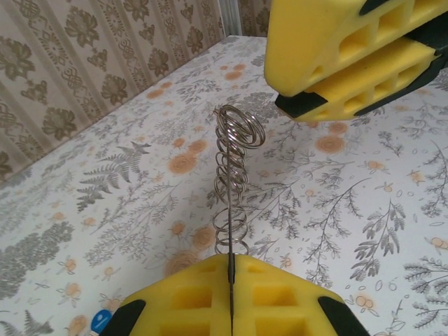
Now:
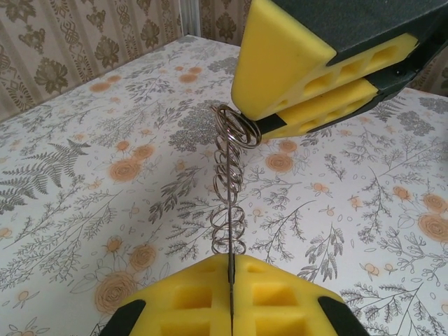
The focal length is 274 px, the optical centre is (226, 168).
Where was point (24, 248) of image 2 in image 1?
[105, 233]
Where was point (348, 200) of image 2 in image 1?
[407, 175]
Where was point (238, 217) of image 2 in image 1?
[291, 198]
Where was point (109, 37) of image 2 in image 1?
[159, 48]
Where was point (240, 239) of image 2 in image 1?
[294, 218]
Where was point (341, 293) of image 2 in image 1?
[405, 267]
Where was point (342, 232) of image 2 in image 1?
[403, 207]
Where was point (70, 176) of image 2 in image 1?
[136, 173]
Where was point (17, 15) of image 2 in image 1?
[85, 40]
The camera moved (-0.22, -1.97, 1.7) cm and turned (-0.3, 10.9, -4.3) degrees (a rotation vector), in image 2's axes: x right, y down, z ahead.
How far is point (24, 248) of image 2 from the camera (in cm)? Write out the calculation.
Same point in image 1: (105, 233)
Lens distortion: small
Corrected for the turn = (105, 233) rotated by (0.3, -10.9, 4.3) degrees = (31, 226)
Parallax in y = 226 - 248 = -22 px
Pixels from centre = 226 - 168 = 58 px
Depth = (focal length · move down - pixels from centre · move ahead) / parallax = (274 · (-1.97) - 58 · 1.7) / (-22) = (-539.78 - 98.6) / (-22) = -638.38 / (-22) = 29.0 cm
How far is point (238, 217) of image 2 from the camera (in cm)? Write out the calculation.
Same point in image 1: (291, 198)
Lens distortion: small
Corrected for the turn = (291, 198) rotated by (0.3, -10.9, 4.3) degrees = (235, 199)
Parallax in y = 199 - 217 = -18 px
Pixels from centre = 199 - 168 = 31 px
Depth = (focal length · move down - pixels from centre · move ahead) / parallax = (274 · (-1.97) - 31 · 1.7) / (-18) = (-539.78 - 52.7) / (-18) = -592.48 / (-18) = 32.9 cm
